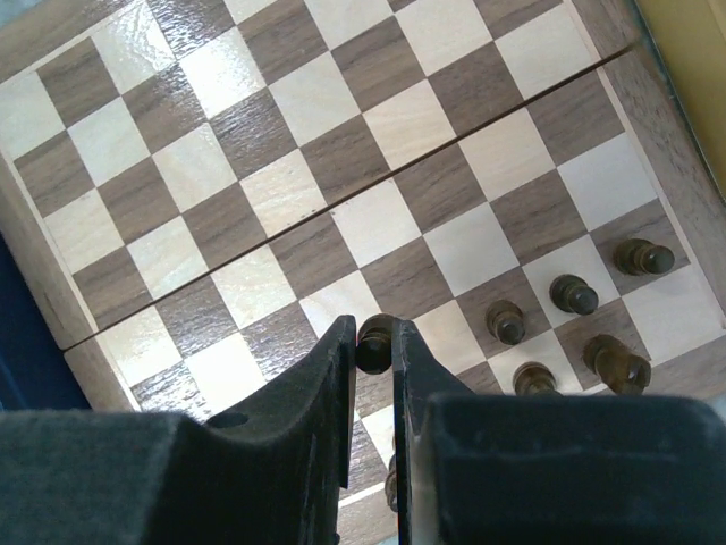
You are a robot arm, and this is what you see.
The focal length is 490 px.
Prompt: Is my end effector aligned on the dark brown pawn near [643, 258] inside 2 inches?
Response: no

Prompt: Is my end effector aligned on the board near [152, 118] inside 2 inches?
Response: no

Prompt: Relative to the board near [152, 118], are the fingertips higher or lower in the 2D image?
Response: lower

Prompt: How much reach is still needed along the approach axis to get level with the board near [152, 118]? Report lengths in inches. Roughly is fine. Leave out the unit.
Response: 4

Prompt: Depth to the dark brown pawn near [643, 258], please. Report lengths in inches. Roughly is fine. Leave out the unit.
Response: 7

